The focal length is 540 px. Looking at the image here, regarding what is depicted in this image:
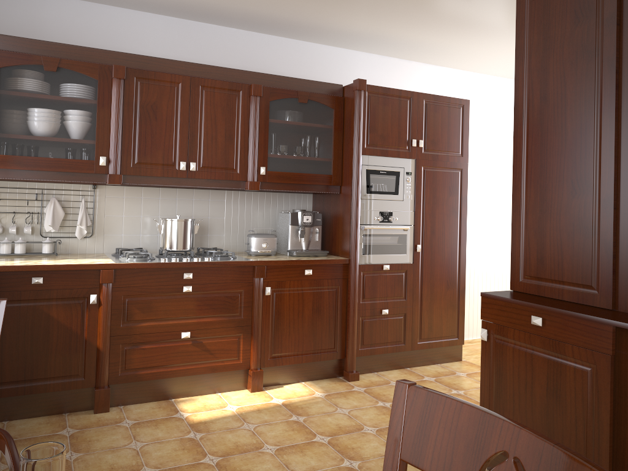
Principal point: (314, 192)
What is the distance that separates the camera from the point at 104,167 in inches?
123

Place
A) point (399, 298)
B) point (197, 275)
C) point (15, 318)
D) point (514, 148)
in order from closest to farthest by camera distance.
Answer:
point (514, 148) < point (15, 318) < point (197, 275) < point (399, 298)

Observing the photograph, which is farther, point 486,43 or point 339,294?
point 486,43

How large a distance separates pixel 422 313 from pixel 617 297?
202cm

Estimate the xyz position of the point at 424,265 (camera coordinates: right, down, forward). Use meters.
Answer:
(0.81, 0.54, 4.00)

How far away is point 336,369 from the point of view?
3.69 metres

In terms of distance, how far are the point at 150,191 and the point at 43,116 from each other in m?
0.90

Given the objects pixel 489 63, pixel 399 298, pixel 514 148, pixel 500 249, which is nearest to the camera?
pixel 514 148

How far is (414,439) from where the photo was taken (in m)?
0.66

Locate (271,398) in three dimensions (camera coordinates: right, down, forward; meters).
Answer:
(-0.25, 1.24, 3.26)

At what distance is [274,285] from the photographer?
3461mm

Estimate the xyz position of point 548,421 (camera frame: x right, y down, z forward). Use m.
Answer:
(0.91, 0.89, 2.10)

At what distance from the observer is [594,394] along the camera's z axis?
6.36ft

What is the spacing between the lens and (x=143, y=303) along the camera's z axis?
310 cm

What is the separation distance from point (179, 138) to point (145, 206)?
64cm

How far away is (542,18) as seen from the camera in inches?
94.7

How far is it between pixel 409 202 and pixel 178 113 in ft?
5.73

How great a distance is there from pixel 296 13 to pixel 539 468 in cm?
343

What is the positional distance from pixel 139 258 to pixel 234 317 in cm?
68

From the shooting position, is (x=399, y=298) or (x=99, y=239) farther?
(x=399, y=298)

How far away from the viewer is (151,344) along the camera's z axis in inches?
123

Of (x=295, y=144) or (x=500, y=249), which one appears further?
(x=500, y=249)

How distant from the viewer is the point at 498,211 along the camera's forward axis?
16.8 feet
